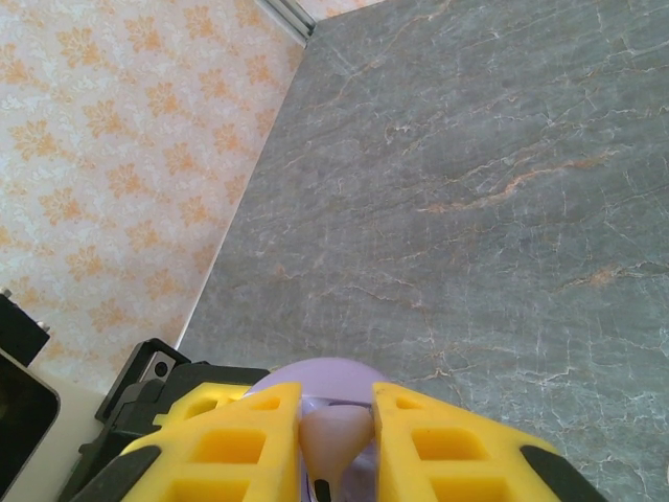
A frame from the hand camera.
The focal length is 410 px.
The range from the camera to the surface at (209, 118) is 71.0 cm.
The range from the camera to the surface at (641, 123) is 32.2 cm.
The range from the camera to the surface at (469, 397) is 33.9 cm.
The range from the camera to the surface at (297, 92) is 68.9 cm.
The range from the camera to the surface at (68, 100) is 57.2 cm.
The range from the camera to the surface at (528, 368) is 31.7 cm.
